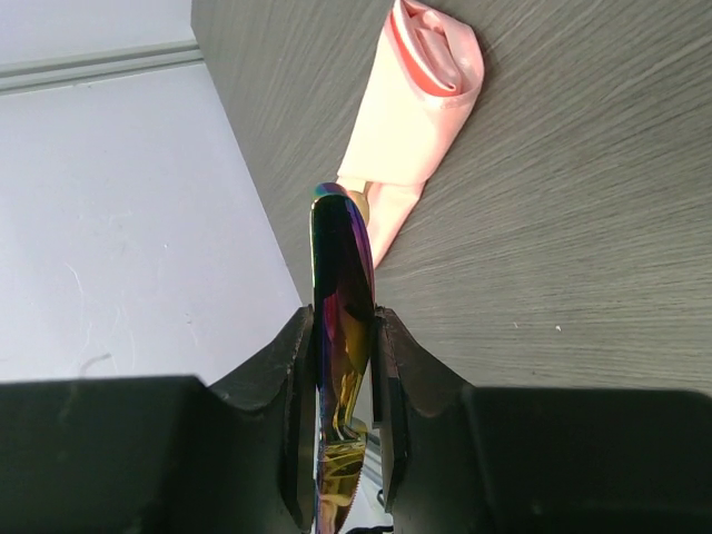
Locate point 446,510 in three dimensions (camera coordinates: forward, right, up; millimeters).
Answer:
(32, 7, -18)

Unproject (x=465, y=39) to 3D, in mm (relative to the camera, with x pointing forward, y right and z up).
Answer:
(228, 57, 120)

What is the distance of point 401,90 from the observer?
0.259m

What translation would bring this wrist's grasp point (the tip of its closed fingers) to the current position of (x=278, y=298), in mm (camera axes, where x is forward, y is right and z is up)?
(618, -136, -39)

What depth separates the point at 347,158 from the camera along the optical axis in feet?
1.202

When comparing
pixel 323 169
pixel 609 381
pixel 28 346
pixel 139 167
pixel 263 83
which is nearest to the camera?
pixel 609 381

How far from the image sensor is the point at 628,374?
22.6 centimetres

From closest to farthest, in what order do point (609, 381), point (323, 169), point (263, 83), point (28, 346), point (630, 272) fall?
point (630, 272) → point (609, 381) → point (323, 169) → point (263, 83) → point (28, 346)

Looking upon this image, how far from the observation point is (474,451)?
0.101 feet

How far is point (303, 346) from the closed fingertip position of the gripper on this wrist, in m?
0.045

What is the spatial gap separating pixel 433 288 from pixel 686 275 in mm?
192

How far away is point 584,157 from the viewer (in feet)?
0.669

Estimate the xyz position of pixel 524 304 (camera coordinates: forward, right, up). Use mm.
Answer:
(273, 105, -24)

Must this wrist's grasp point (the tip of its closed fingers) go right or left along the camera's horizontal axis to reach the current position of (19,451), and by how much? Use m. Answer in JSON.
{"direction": "left", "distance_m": 0.021}

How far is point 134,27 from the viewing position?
2.167 ft

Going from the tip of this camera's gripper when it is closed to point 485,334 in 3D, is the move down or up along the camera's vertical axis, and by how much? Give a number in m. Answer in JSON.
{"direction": "down", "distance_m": 0.032}

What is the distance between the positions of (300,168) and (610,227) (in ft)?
1.223

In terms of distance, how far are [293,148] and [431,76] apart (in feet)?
1.014

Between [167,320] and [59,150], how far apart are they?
0.307 meters

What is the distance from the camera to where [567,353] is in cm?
25.6

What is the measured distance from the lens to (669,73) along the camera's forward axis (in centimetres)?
16.3

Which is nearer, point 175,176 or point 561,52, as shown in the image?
point 561,52

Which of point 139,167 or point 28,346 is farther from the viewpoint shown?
point 139,167

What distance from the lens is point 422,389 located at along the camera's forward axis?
78 mm

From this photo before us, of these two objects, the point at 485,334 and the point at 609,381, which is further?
the point at 485,334

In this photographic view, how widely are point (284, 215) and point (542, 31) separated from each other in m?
0.467

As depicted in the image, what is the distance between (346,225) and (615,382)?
194mm
